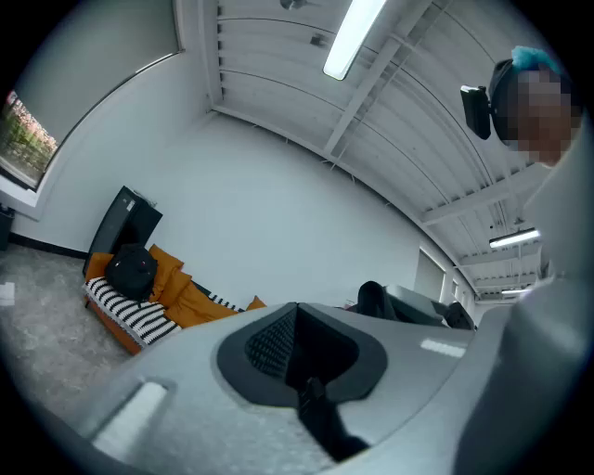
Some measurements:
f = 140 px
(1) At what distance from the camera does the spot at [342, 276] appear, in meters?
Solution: 1.881
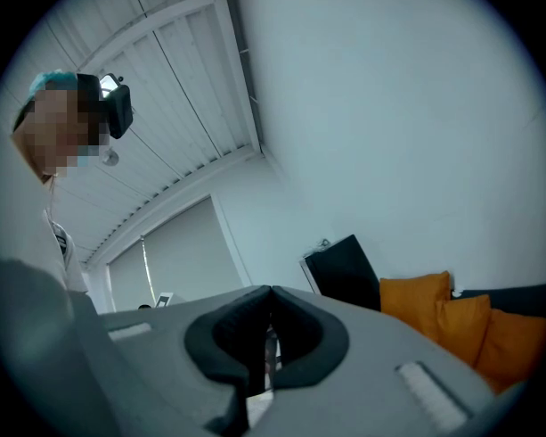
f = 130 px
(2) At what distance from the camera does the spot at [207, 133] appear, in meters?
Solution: 1.825
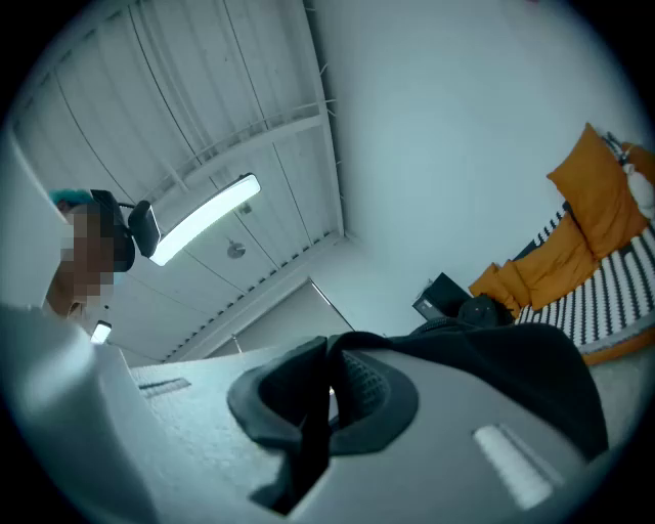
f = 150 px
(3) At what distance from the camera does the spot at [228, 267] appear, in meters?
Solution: 2.352
